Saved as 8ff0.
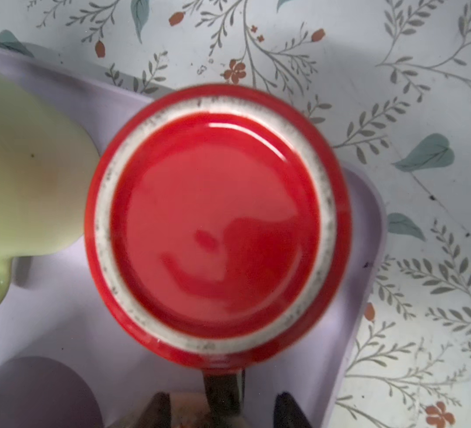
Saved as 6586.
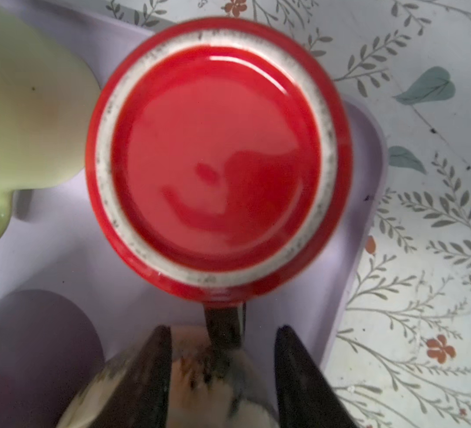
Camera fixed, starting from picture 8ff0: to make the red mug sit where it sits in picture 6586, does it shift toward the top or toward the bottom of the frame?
toward the top
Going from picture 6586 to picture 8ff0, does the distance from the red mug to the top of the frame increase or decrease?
increase
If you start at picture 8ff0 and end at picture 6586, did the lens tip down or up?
down
